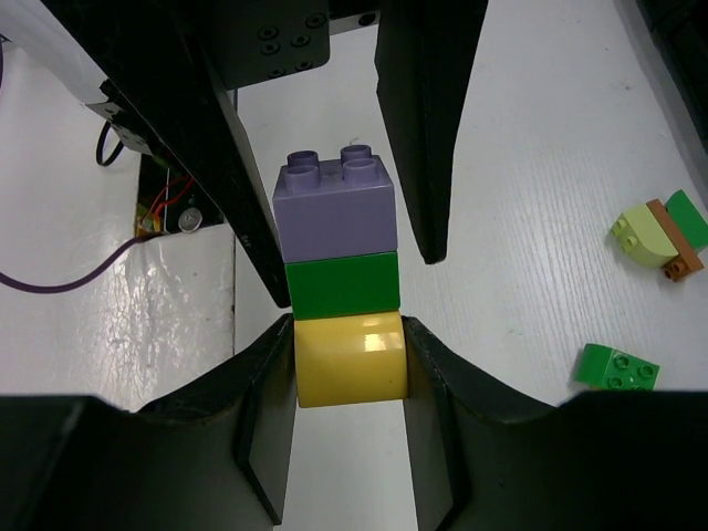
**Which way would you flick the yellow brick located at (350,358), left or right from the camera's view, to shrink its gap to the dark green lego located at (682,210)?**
right

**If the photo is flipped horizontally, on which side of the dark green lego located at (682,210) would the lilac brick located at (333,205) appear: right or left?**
right

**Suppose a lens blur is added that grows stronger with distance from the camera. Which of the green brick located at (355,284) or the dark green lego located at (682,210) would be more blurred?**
the dark green lego

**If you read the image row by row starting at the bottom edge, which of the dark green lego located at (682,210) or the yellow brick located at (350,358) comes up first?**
the yellow brick

